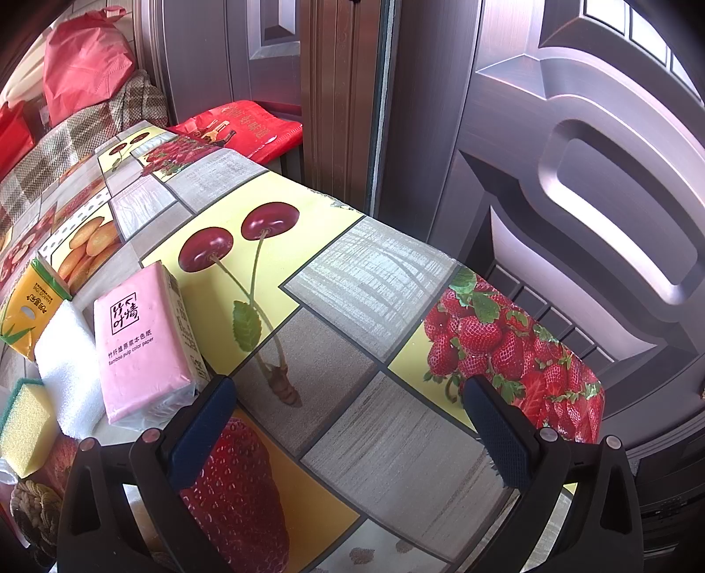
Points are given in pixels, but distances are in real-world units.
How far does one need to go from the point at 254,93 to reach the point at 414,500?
2.566 ft

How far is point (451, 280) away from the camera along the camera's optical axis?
14.1 cm

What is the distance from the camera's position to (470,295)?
13.6 cm

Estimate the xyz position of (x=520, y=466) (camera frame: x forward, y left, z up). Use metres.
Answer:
(0.056, -0.049, -0.048)

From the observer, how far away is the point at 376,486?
0.088 m

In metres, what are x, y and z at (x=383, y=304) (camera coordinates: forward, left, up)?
(0.133, -0.017, -0.003)

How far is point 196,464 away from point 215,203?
0.182m

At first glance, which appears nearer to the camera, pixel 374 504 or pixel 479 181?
pixel 374 504

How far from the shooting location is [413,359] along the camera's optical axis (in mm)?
118

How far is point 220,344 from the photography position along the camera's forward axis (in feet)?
0.395

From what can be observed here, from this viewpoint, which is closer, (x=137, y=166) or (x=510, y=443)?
(x=510, y=443)

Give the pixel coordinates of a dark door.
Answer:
(573, 176)

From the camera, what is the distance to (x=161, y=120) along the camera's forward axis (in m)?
0.456

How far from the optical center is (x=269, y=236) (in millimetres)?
159

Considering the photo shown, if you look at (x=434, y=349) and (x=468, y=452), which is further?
(x=434, y=349)

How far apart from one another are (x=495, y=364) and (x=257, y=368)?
112mm

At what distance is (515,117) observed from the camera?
224mm

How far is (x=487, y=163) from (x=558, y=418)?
32.1 centimetres
